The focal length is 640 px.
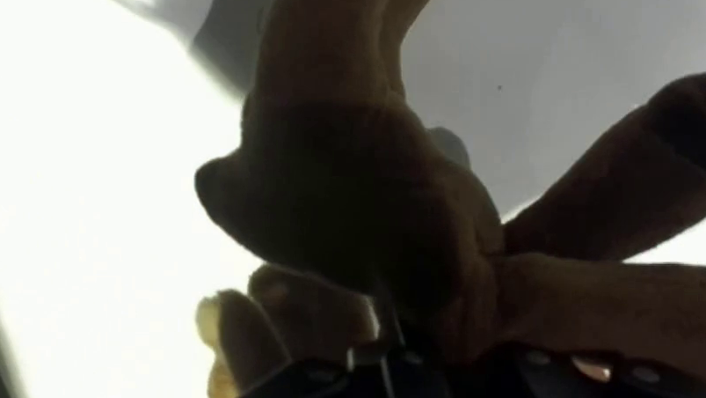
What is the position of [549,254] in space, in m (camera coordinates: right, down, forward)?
(0.043, 0.013, 0.145)

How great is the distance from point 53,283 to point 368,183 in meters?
0.216

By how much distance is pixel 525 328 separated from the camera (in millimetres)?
131

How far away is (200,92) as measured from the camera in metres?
0.257

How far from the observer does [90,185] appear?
27.3cm

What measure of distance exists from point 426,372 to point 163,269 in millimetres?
199

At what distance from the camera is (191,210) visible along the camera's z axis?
27.9 cm

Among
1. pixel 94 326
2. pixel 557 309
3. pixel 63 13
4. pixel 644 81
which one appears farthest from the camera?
pixel 94 326

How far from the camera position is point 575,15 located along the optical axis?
0.822 ft

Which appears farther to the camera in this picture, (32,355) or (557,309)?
(32,355)

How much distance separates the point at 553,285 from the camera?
0.432ft

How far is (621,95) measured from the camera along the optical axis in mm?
265

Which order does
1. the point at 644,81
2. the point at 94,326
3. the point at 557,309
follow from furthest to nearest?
the point at 94,326 > the point at 644,81 > the point at 557,309

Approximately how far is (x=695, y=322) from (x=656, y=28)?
0.159m

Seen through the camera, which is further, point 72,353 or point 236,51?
point 72,353

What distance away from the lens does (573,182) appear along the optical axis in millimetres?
147

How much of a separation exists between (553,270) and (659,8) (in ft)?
0.533

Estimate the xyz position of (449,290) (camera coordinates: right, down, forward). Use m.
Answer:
(0.020, 0.019, 0.132)

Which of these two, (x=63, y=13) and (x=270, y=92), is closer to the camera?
(x=270, y=92)

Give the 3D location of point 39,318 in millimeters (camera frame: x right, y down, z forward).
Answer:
(-152, 58, 303)

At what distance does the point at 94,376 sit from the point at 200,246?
9.9cm

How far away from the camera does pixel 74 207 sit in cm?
27.7
